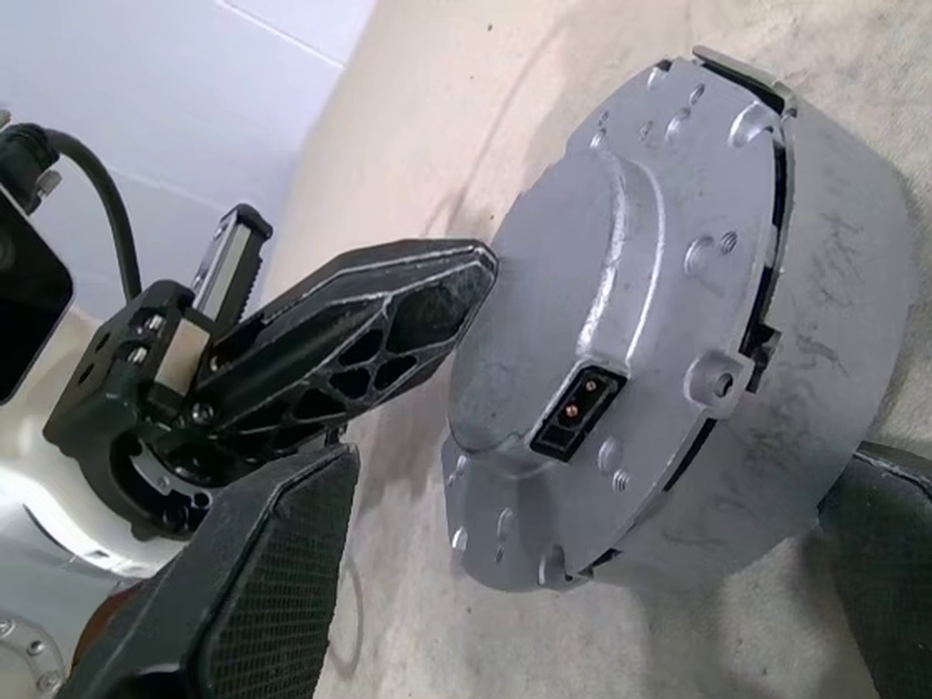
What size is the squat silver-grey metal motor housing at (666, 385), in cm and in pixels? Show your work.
True size ~ 7.0 cm
Opposite edges: (602, 578), (768, 79)
Size in the image = sqrt((768 - 602)**2 + (578 - 79)**2) = 526 px
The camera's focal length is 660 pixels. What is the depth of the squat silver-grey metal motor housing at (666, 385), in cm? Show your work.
Distance = focal length * true size / size in the image = 660 * 7.0 / 526 = 8.8 cm
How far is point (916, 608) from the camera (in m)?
0.072
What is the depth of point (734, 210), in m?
0.081
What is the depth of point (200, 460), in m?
0.159
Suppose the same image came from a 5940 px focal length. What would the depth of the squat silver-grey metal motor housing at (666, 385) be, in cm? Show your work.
Distance = focal length * true size / size in the image = 5940 * 7.0 / 526 = 79.0 cm
